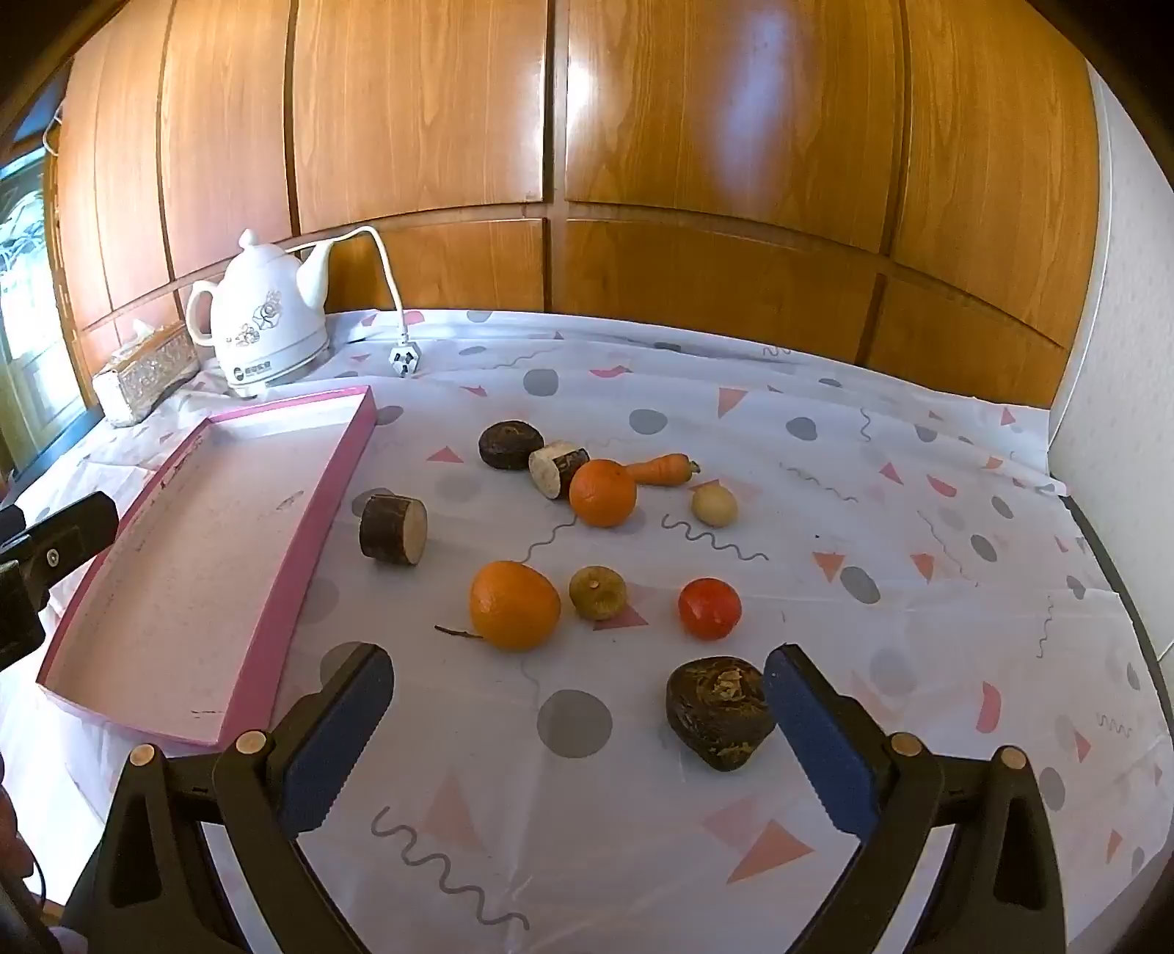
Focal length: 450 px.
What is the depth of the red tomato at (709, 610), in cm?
21.0
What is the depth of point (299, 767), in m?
0.058
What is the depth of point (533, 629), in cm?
18.1
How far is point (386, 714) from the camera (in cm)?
16.3
